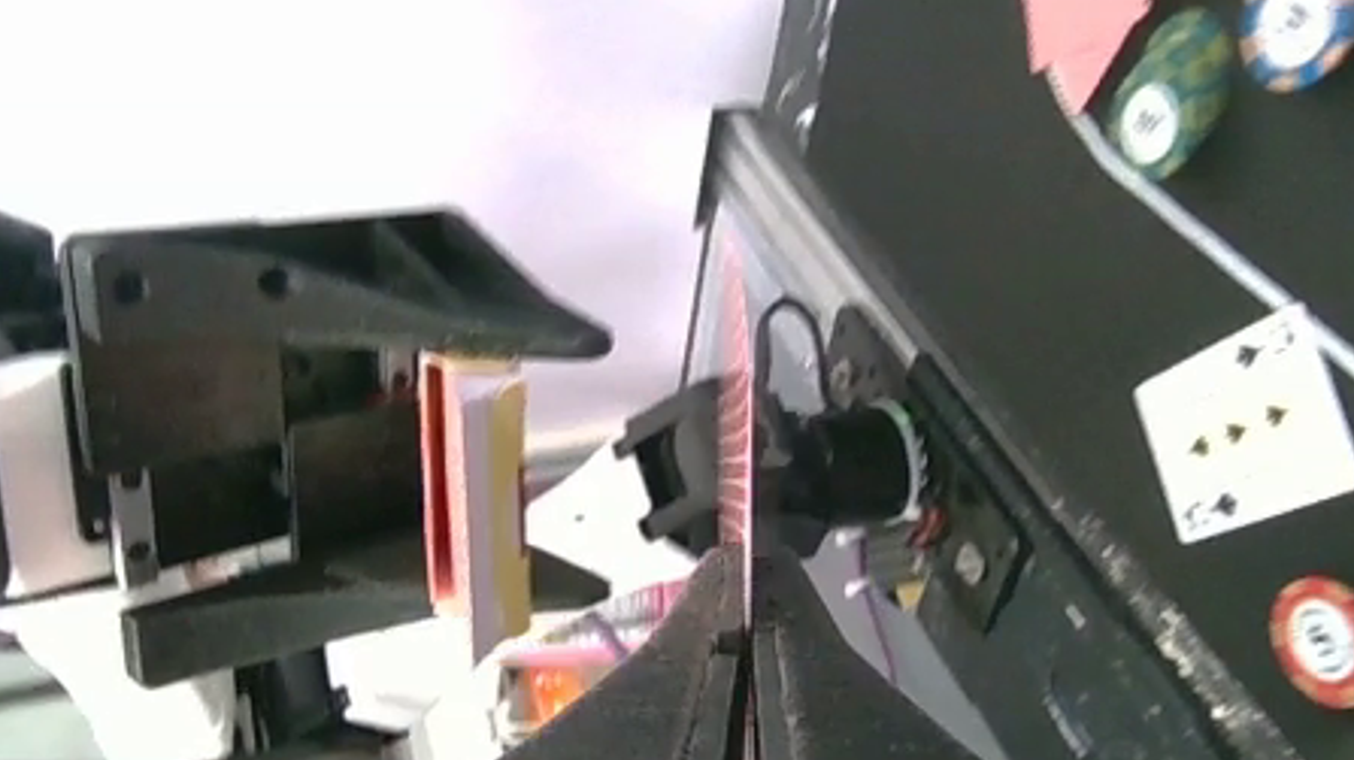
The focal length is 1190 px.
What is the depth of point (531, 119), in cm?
77.1
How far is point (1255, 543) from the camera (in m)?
0.42
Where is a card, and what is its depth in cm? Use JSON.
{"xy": [1249, 431], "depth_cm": 41.5}
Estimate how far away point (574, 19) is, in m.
0.73
